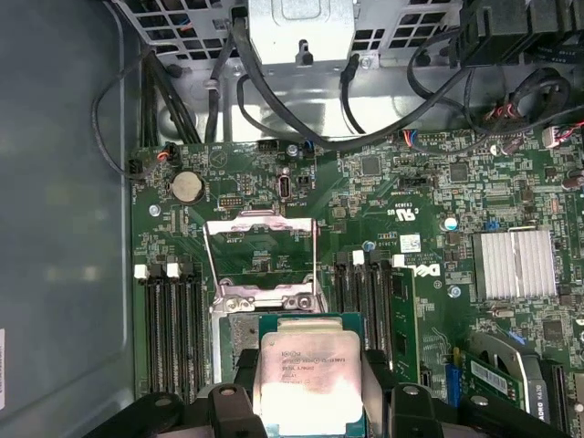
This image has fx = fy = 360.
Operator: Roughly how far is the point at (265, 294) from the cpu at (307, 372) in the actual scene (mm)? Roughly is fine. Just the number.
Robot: 85
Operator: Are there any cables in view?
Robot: Yes, several dark cables run across the top.
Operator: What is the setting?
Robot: Inside an open computer case
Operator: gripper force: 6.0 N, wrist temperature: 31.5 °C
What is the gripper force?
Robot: 6.0 N
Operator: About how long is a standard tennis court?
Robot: About 24 metres
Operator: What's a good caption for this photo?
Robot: A robot gripper holds a processor over an open computer's circuit board.
